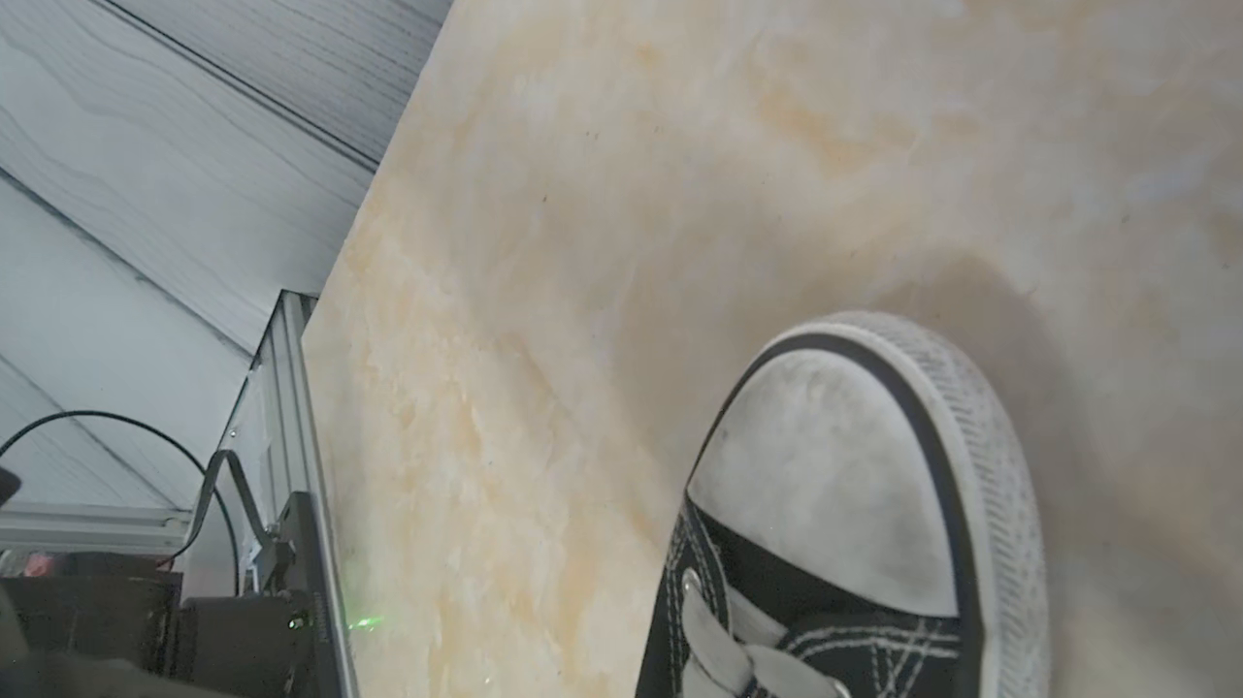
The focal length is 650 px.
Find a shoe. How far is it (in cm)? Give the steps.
Location: (842, 663)
Edges: (659, 590), (1048, 668)
Size in the image = sqrt((1048 - 659)**2 + (668 - 590)**2) = 397 px
Actual size ~ 8.6 cm
Distance from the camera = focal length * actual size / size in the image = 650 * 8.6 / 397 = 14.1 cm
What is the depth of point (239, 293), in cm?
59.6
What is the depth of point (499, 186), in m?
0.349
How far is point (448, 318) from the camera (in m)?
0.362
